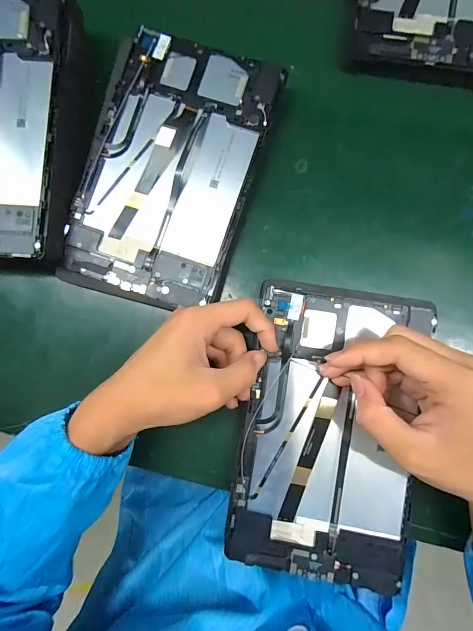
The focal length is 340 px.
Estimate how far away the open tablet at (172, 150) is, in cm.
31.1
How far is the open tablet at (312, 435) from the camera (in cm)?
29.4
